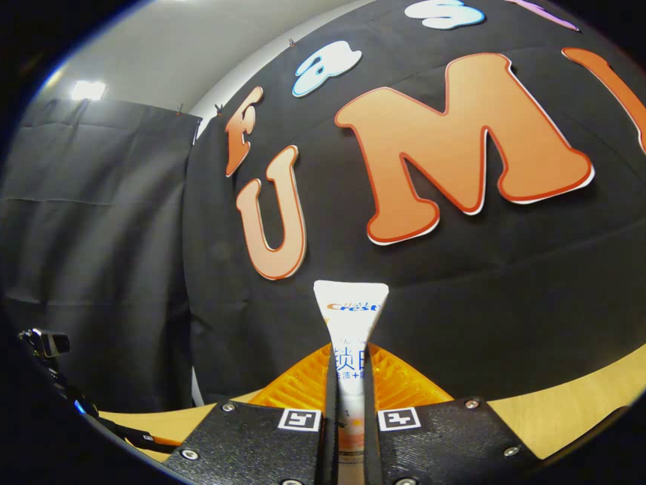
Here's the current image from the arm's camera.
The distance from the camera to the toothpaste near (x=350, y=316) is 5.8 inches.
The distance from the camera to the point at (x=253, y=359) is 24.2 inches.
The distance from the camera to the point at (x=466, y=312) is 11.0 inches.
